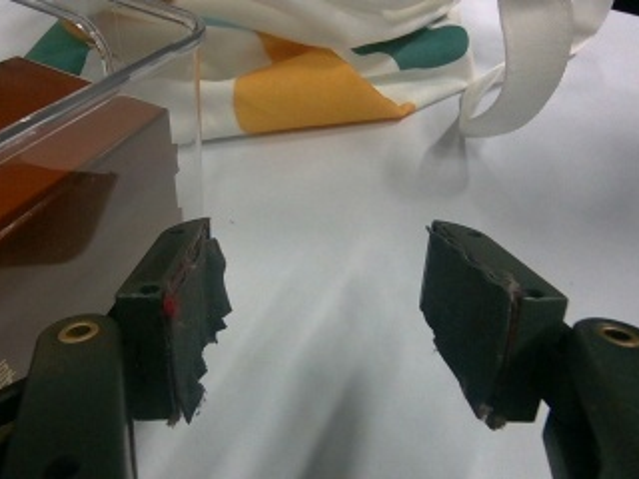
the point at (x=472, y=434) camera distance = 123 millimetres
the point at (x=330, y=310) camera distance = 143 millimetres
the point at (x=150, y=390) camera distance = 64 millimetres
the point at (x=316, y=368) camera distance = 128 millimetres
